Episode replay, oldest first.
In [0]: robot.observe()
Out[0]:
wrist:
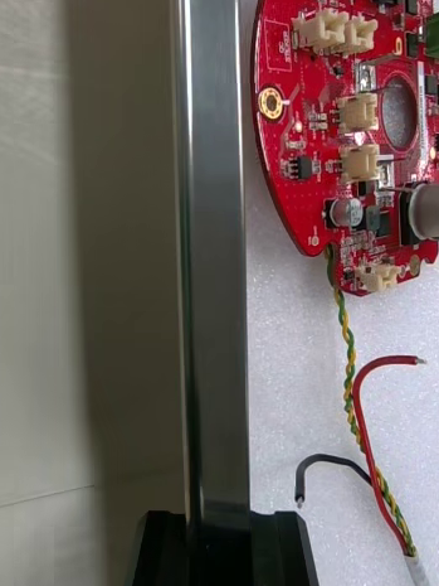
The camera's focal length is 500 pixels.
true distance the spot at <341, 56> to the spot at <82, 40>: 7.3 centimeters
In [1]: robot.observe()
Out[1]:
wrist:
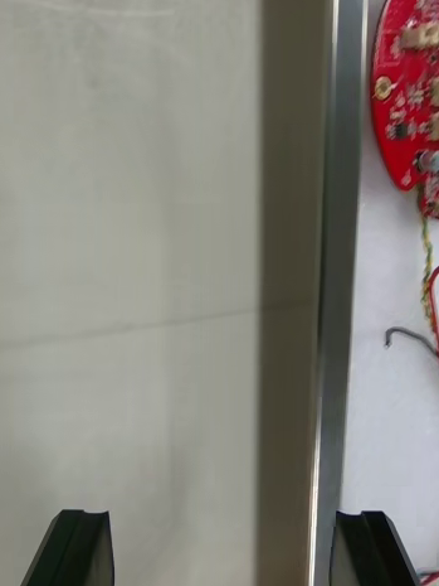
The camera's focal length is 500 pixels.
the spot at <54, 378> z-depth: 15.6 centimeters
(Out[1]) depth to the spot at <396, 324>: 20.3 centimeters
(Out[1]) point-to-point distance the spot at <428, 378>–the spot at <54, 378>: 15.8 centimeters
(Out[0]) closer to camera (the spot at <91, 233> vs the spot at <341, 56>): the spot at <91, 233>
